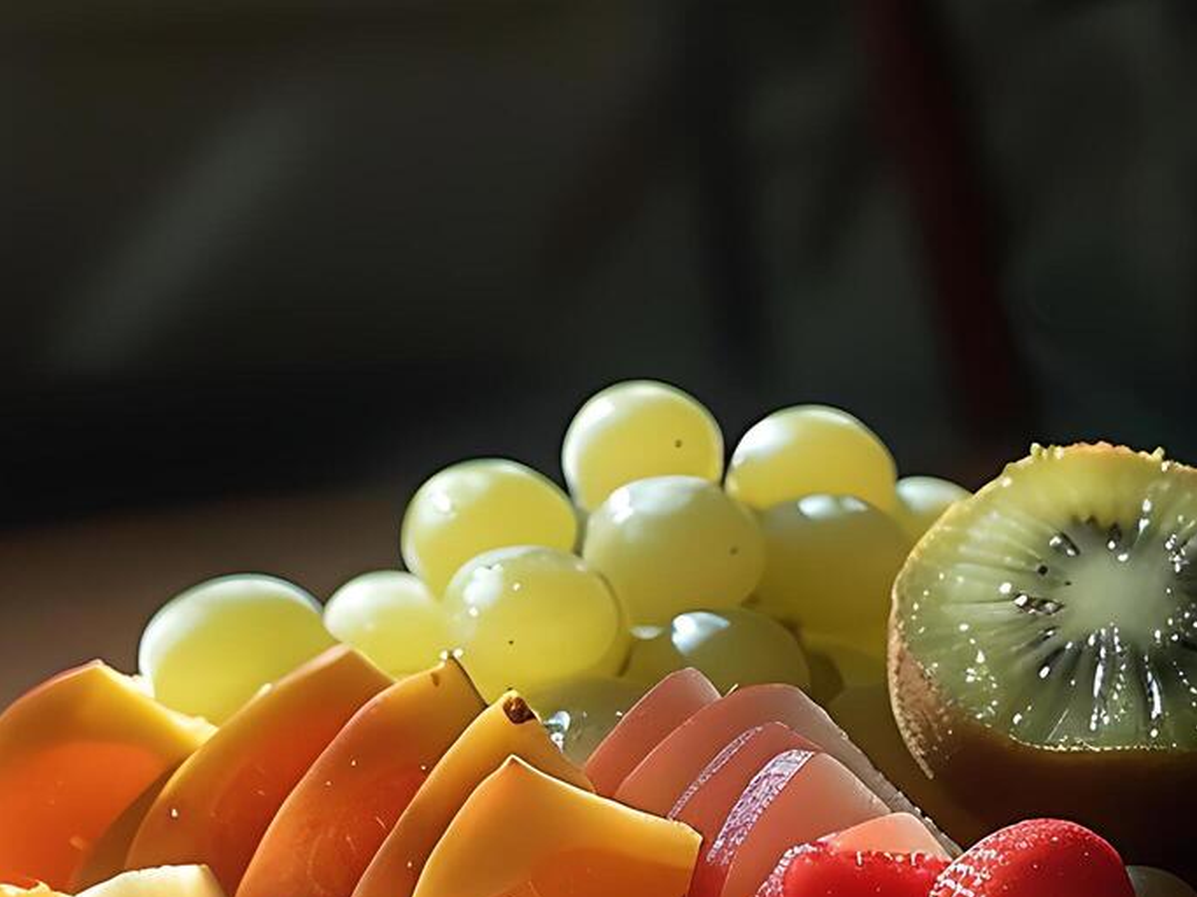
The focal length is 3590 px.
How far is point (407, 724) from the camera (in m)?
0.447
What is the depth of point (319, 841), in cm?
44.2
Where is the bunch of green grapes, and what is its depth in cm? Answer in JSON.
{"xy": [596, 570], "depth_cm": 53.6}
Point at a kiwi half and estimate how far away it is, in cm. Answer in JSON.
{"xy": [1112, 643], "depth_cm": 47.5}
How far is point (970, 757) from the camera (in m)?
0.475
